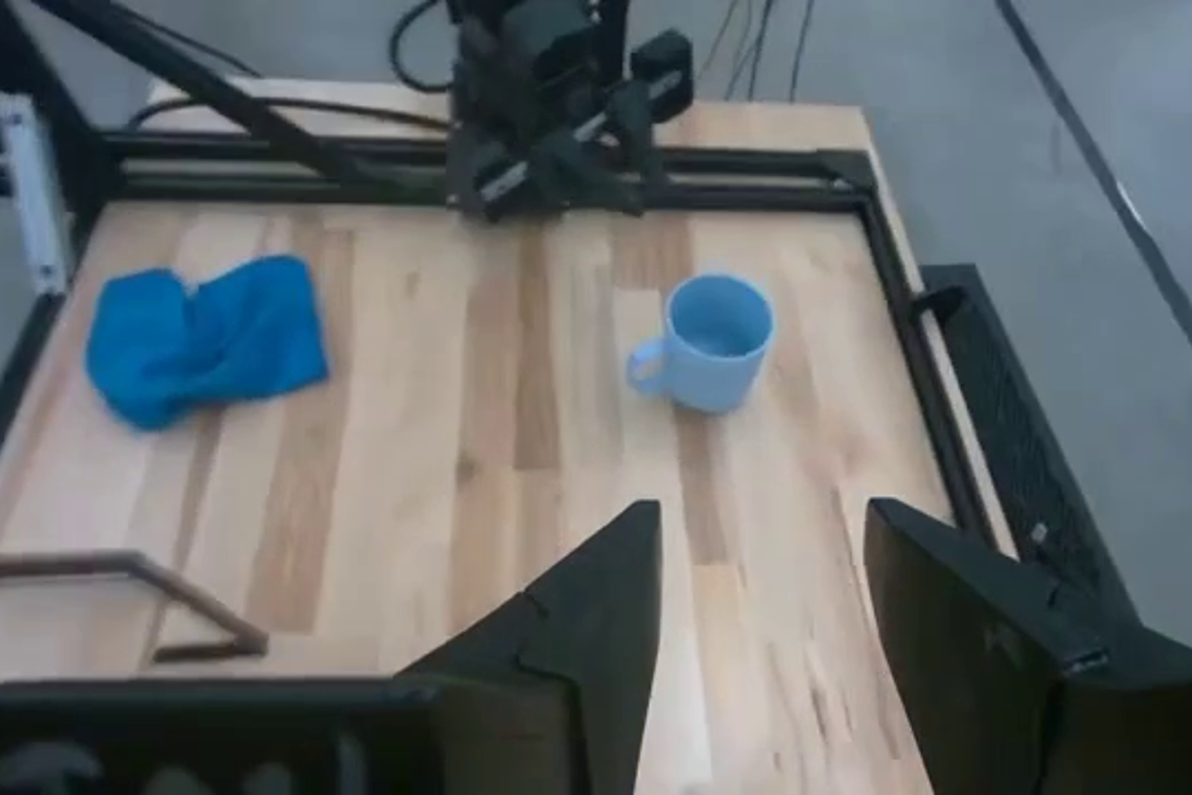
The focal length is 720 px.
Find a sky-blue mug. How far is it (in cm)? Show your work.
Position in the image: (696, 365)
Edge pixels: (675, 401), (736, 279)
Size in pixels = sqrt((736 - 675)^2 + (401 - 279)^2) = 136 px
Real size ≈ 11.2 cm
Distance from the camera = focal length * real size / size in pixels = 720 * 11.2 / 136 = 59.3 cm
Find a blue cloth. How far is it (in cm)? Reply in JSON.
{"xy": [215, 345], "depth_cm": 55.2}
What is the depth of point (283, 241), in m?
0.652
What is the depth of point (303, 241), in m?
0.655
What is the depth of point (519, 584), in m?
0.522
